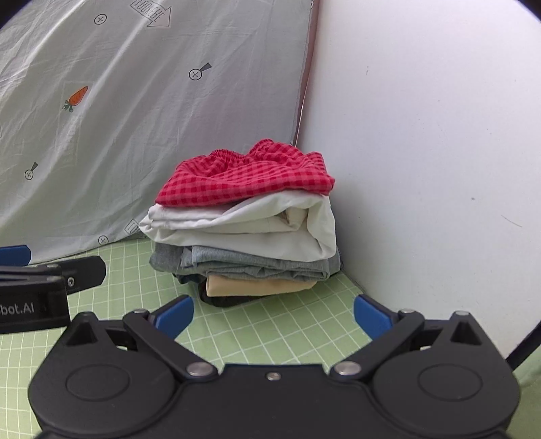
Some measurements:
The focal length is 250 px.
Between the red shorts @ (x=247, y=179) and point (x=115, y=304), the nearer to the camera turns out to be the red shorts @ (x=247, y=179).
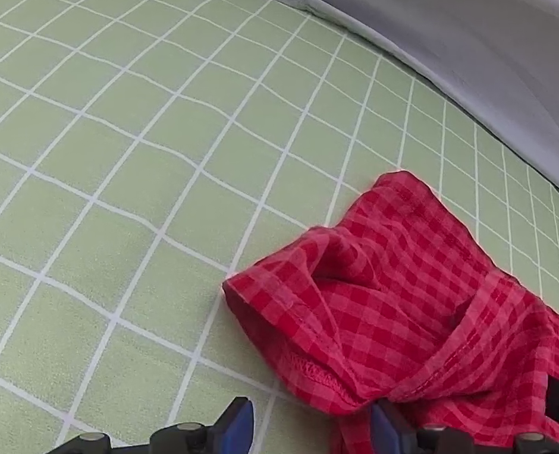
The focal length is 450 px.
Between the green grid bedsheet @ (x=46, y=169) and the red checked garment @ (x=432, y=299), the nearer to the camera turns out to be the green grid bedsheet.
